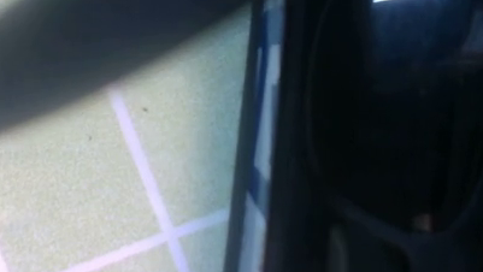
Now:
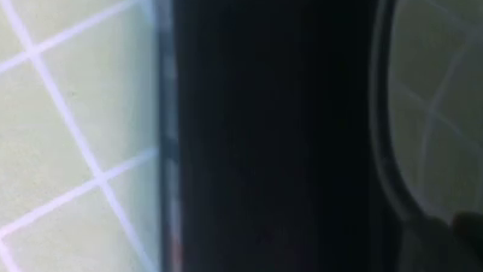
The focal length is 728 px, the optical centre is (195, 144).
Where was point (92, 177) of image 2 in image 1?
[158, 231]
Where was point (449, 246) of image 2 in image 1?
on the gripper
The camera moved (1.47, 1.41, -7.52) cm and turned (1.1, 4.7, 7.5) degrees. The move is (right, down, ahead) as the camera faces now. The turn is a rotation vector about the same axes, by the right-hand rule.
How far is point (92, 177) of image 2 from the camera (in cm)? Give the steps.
In image 1: (158, 231)
Lens distortion: small
With the camera's turn undone = (158, 231) rotated by (-1.1, -4.7, -7.5) degrees = (110, 254)
Shift in y = 254 - 177 = 77 px
Pixels from centre = 254 - 144 = 110 px
Depth = (focal length × move down - pixels from centre × move ahead) / shift = (728 × 1.41 - 110 × (-7.52)) / 77 = (1026.48 - (-827.2)) / 77 = 1853.68 / 77 = 24.1 cm
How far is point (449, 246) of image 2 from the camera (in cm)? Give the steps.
In image 1: it moves with the camera, so can't triangulate
Depth ≈ 10.4 cm
